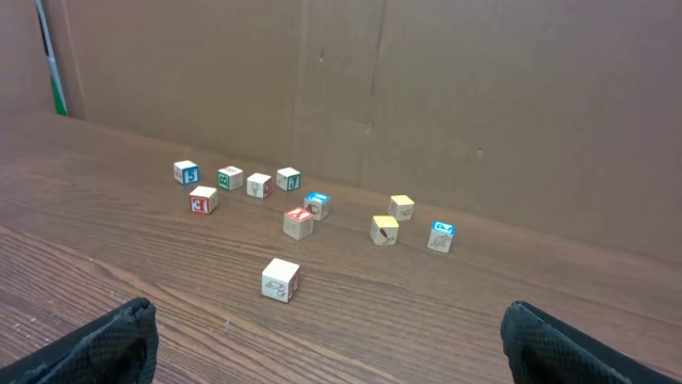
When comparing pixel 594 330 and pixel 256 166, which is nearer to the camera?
pixel 594 330

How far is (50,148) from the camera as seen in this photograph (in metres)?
0.676

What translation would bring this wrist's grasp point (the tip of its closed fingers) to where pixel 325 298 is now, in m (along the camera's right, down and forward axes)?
(-0.013, 0.083, 0.283)

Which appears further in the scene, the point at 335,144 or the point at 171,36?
the point at 171,36

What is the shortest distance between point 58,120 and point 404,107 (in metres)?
0.843

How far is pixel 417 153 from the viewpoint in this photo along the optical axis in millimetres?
607

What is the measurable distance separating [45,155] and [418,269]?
27.56 inches

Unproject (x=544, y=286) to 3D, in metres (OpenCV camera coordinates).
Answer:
(0.263, 0.122, 0.437)

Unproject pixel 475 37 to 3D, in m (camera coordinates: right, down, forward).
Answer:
(0.205, -0.227, 0.511)

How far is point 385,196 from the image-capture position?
2.080 ft

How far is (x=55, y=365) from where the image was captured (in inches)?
2.40

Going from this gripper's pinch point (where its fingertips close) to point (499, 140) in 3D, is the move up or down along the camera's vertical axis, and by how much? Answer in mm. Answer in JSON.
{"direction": "up", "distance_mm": 115}

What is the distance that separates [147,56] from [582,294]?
918 mm

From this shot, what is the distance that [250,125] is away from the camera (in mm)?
719

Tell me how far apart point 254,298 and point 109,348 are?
303 millimetres

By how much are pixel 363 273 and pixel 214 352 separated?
7.46 inches

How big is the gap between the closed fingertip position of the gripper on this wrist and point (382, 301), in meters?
0.304

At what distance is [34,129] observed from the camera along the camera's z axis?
0.762 metres

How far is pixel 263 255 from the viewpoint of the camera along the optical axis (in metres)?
0.434

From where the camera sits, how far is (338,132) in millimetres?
648

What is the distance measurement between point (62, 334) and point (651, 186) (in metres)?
0.740

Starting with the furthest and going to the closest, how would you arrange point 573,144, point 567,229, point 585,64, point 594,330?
point 567,229 → point 573,144 → point 585,64 → point 594,330

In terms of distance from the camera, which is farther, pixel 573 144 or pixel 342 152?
pixel 342 152

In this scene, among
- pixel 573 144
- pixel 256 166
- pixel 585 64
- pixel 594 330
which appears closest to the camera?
pixel 594 330

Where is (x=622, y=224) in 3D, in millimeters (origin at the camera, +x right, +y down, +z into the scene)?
(443, 53, 532)

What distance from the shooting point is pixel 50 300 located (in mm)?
331

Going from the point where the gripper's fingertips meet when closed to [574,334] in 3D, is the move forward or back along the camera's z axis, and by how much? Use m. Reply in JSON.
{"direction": "back", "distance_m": 0.023}
